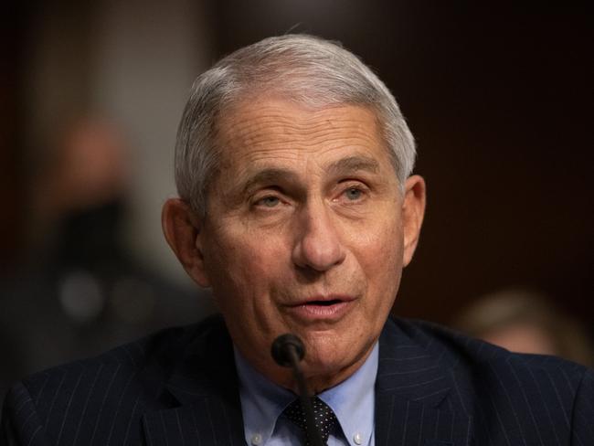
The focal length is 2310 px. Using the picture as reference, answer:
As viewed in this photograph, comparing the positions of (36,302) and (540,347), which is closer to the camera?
(540,347)

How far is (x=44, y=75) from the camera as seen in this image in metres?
10.8

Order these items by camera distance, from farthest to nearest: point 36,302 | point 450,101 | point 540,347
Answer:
point 450,101 > point 36,302 > point 540,347

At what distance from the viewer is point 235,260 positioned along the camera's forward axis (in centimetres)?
451

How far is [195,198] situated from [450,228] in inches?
214

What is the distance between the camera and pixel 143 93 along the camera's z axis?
10961mm

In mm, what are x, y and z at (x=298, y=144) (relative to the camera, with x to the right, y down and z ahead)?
(3, -151, 4453)

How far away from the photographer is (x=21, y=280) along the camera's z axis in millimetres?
8733

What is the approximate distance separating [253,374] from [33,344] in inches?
147

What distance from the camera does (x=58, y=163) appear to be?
9.45 metres

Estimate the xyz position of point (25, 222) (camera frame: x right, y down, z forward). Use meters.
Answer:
(-1.23, 0.00, 10.43)

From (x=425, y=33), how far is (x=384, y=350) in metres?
5.27

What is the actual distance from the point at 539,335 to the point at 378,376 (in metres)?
1.77

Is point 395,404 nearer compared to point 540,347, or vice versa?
point 395,404

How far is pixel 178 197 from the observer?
488cm

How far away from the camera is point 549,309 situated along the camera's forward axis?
22.7 ft

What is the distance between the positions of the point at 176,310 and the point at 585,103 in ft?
6.92

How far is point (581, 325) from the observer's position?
8635mm

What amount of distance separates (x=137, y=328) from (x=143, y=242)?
4.39ft

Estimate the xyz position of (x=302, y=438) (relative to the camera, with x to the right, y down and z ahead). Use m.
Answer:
(0.01, 0.43, 4.64)

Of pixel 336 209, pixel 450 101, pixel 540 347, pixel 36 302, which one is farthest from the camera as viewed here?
pixel 450 101

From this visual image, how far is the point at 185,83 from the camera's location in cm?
1095

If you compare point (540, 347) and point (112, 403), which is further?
point (540, 347)
